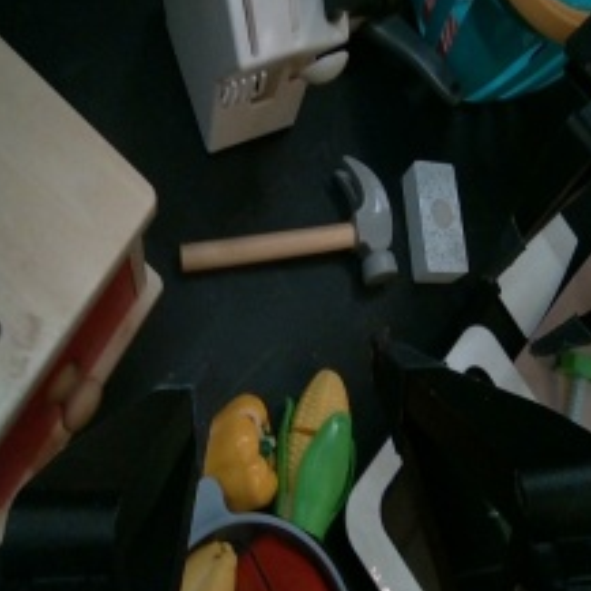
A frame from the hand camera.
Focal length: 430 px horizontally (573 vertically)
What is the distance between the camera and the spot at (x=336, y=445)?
about 232 millimeters
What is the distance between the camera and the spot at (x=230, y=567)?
about 198 millimeters
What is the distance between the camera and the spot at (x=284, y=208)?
about 303 millimeters
